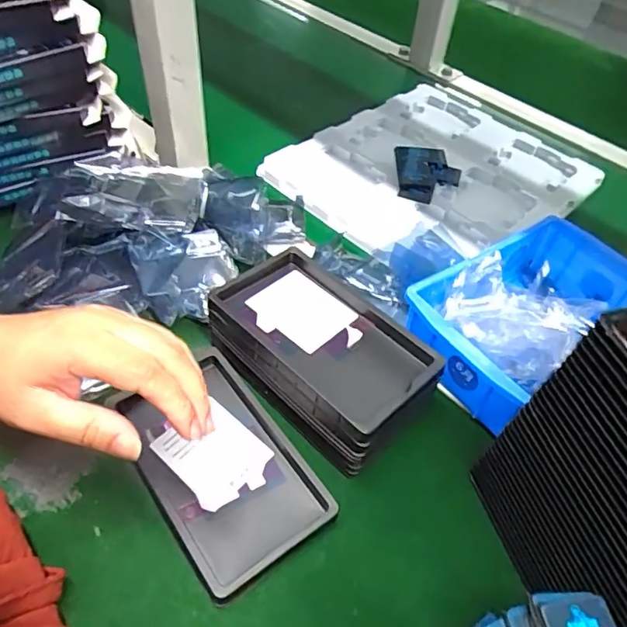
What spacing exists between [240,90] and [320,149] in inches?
7.76

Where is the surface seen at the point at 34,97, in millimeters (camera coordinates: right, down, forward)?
(-237, -183, 440)

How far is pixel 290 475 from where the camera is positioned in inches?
13.94

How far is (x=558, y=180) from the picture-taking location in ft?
2.08

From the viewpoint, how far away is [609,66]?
917mm

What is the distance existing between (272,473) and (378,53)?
74.7 centimetres

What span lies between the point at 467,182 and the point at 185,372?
465 mm

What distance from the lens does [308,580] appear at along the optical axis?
1.048 feet

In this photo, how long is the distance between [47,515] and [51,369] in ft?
0.47

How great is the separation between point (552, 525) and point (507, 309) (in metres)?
0.17

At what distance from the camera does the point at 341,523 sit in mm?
343

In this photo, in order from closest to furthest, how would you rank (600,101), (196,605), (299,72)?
1. (196,605)
2. (299,72)
3. (600,101)

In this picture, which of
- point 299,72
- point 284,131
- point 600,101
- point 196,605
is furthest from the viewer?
point 600,101

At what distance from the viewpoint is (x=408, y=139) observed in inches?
26.61

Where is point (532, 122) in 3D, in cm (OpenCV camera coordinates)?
(30.5, -26.5, 72.2)

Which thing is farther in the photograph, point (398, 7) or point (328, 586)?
point (398, 7)

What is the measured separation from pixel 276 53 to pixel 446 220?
0.47 metres

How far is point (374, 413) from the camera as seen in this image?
32.7cm

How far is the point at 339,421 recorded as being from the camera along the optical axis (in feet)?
1.08

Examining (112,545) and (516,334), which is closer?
(112,545)

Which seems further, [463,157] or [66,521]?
[463,157]

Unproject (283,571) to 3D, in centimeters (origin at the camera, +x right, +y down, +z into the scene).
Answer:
(-1.8, 15.9, 32.0)

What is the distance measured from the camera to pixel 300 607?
1.017 feet
